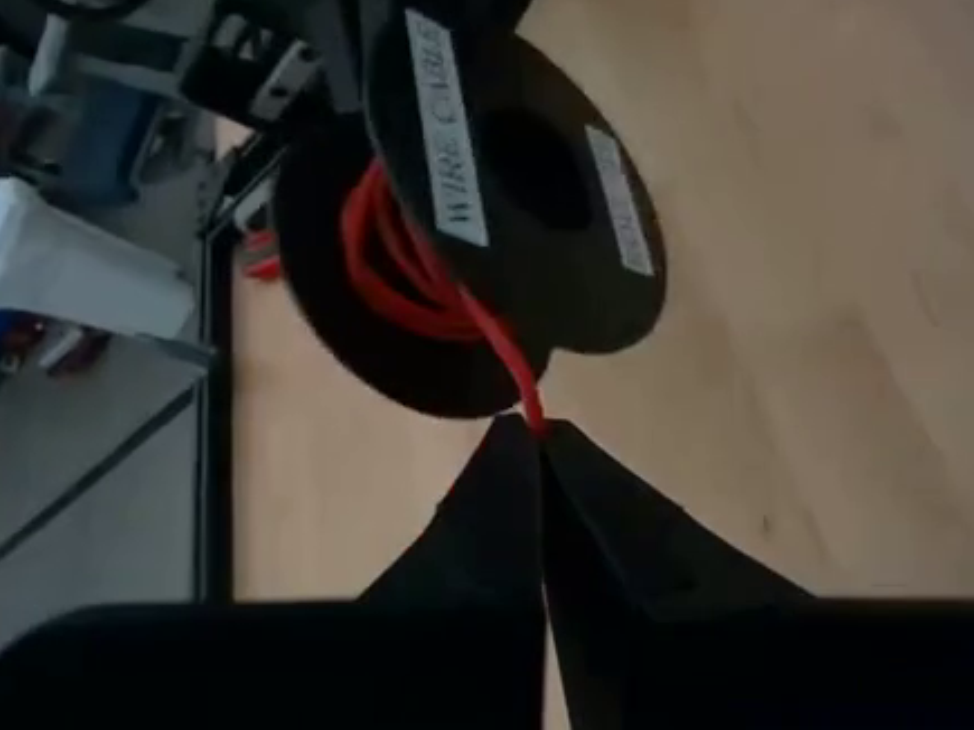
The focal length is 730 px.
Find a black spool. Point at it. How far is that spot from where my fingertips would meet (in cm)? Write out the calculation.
Where the fingertips would meet: pixel (548, 460), depth ≈ 11.0 cm
Black spool: pixel (574, 292), depth ≈ 11.8 cm
Forward = object depth - fingertip depth = 11.8 - 11.0 = 0.8 cm
Right of the fingertips ≈ 0.5 cm
Down from the fingertips ≈ -2.6 cm
Total distance = √(forward² + right² + down²) = √(0.8² + 0.5² + (-2.6)²) = 2.8 cm
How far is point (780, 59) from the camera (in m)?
0.298
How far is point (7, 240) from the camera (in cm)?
192.1
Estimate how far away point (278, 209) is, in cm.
12.5
